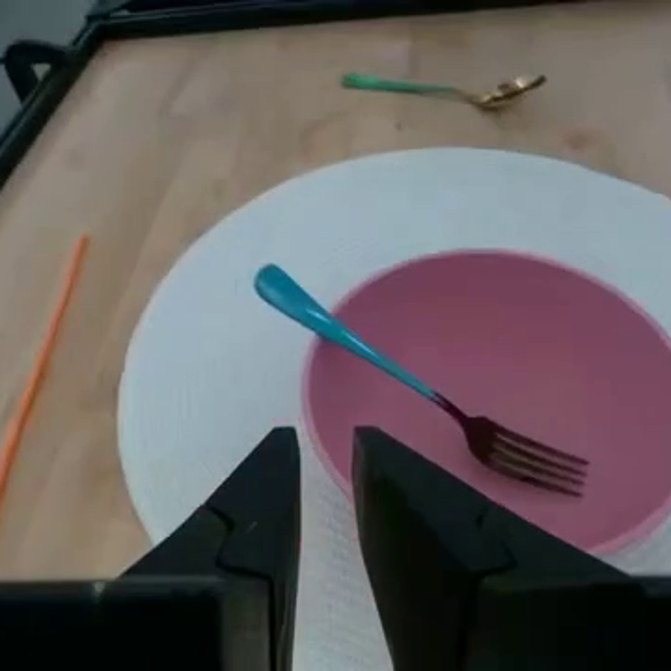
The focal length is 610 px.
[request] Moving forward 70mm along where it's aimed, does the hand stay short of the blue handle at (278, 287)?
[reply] yes
